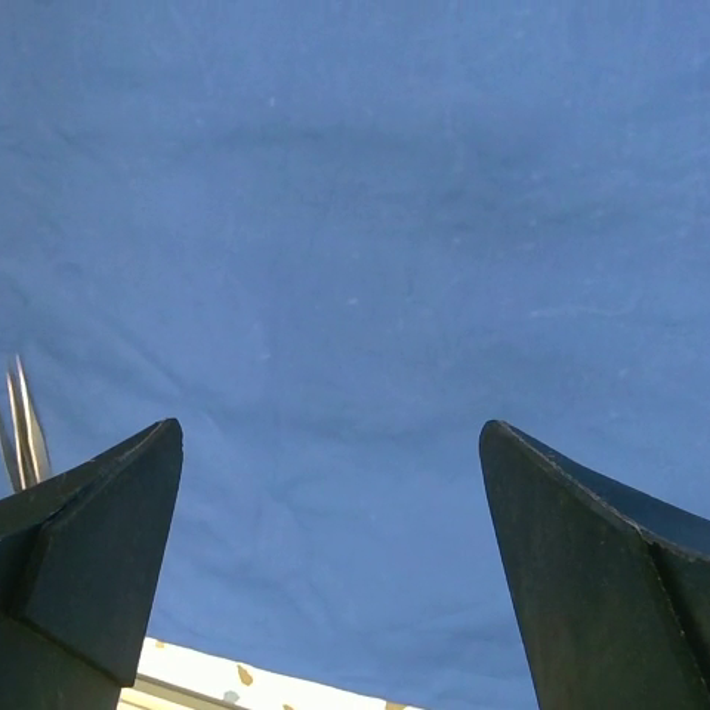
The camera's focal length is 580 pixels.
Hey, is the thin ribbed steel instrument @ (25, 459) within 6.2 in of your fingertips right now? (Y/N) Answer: N.
